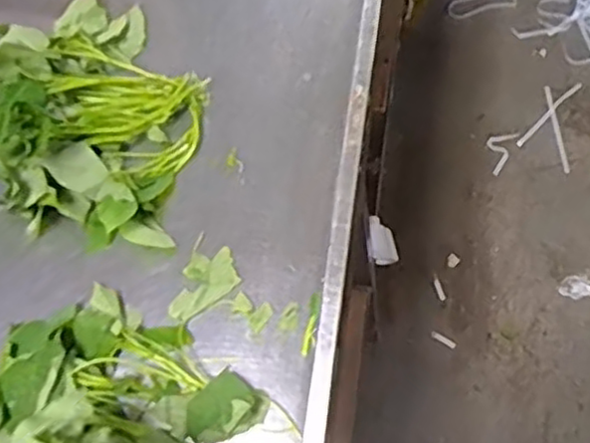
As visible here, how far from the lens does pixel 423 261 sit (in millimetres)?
1511

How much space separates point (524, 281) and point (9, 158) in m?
1.069

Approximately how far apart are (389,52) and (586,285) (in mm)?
666

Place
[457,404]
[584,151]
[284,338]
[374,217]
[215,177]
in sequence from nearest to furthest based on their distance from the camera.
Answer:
[284,338] → [215,177] → [374,217] → [457,404] → [584,151]

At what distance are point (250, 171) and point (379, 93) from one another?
1.515 ft

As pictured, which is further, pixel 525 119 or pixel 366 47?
pixel 525 119

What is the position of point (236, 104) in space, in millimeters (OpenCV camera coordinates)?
(-63, -138, 844)

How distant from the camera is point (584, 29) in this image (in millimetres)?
1646

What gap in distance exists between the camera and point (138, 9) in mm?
912

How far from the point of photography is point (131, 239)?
0.773m

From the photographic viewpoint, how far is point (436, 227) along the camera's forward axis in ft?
5.002

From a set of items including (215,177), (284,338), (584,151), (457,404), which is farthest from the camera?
(584,151)

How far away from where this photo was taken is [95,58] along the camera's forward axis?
2.833ft

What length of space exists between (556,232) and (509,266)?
139 millimetres

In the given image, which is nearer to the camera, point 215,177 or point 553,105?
point 215,177

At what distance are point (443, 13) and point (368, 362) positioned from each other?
0.883 meters

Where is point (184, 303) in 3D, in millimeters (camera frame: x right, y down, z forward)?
(-110, 86, 748)

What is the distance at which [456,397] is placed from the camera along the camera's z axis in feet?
4.560

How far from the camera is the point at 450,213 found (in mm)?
1534

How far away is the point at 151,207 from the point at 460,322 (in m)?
0.872

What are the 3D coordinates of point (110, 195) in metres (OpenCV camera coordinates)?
(-0.184, -0.026, 0.762)

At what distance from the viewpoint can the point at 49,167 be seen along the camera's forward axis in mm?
776
